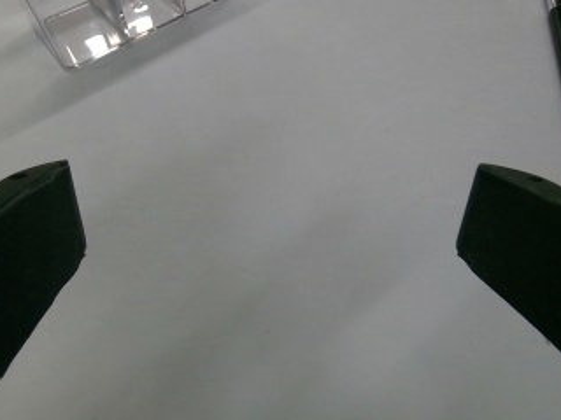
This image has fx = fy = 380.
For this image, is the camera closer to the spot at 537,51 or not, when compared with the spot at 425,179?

No.

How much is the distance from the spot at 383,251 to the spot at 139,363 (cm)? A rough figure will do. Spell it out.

Eleven centimetres.

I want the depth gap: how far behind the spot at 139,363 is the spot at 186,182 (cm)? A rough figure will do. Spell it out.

Four centimetres.

